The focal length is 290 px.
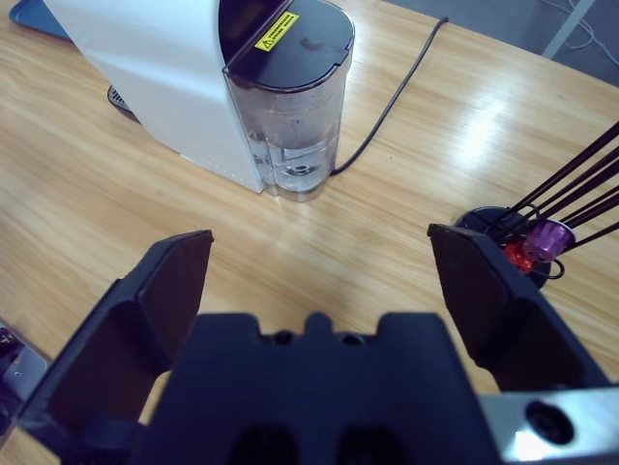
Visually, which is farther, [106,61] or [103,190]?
[103,190]

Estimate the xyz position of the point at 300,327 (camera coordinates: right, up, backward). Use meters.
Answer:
(-0.018, -0.086, -0.303)

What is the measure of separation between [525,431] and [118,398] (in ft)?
0.289

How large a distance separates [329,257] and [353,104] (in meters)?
0.231

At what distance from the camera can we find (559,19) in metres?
1.585

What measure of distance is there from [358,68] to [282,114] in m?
0.283

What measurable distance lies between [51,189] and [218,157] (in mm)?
236

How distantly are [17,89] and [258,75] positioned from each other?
1.646 feet

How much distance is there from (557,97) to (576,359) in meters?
0.519

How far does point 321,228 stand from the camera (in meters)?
0.343

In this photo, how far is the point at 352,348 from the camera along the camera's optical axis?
56 millimetres

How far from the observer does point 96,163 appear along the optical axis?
1.237 feet

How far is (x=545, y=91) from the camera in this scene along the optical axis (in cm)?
41.5

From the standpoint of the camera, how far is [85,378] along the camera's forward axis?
6.2cm

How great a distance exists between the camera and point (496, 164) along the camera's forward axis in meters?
0.372

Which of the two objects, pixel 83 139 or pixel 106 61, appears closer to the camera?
pixel 106 61

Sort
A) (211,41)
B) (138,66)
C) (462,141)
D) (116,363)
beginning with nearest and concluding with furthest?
(116,363), (211,41), (138,66), (462,141)

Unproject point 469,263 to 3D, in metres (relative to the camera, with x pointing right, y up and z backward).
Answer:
(0.051, -0.006, -0.096)

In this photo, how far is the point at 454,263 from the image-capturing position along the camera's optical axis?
0.350ft

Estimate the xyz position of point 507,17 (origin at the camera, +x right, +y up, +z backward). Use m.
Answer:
(1.071, 1.290, -1.576)

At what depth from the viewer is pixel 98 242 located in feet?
1.110

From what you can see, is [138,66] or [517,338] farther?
[138,66]

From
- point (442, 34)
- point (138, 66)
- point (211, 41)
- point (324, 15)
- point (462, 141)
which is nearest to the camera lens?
point (211, 41)
